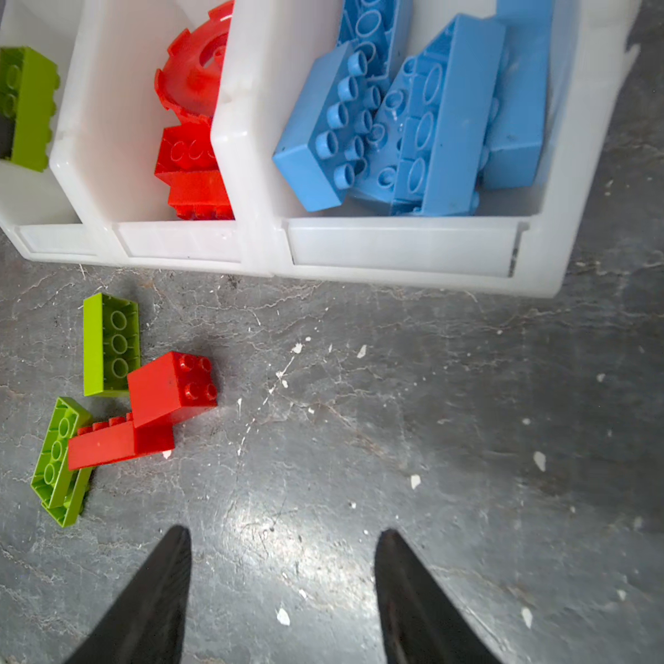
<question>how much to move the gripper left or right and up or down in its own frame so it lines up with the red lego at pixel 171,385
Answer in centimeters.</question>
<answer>Left 6.7 cm; down 2.9 cm.</answer>
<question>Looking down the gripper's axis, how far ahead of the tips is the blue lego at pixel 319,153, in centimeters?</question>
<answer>10.1 cm.</answer>
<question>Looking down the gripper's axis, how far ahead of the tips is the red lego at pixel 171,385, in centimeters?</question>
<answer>11.0 cm.</answer>
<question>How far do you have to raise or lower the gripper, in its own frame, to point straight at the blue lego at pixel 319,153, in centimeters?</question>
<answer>Up 8.1 cm.</answer>
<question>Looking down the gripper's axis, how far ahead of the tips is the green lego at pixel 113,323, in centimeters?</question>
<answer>17.4 cm.</answer>
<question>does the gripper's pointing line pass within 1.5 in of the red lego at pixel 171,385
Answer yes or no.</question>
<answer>No.</answer>
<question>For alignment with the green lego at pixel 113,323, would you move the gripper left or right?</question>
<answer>Left.</answer>
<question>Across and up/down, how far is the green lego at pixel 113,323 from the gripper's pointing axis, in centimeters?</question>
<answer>Left 12.7 cm; down 2.4 cm.</answer>
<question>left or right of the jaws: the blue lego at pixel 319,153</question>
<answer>Right.</answer>
